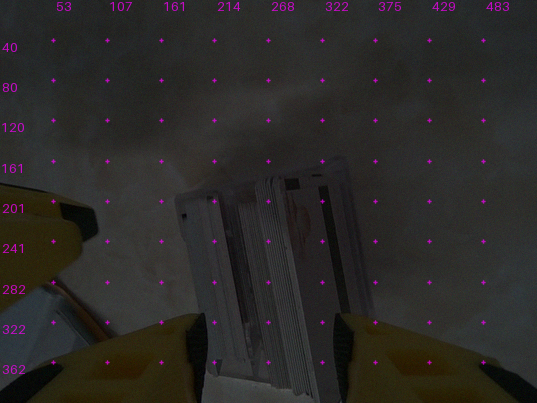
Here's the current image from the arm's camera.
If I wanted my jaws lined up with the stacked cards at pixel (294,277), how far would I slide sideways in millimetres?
9 millimetres right

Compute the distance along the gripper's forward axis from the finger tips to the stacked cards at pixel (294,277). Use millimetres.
Approx. 31 millimetres

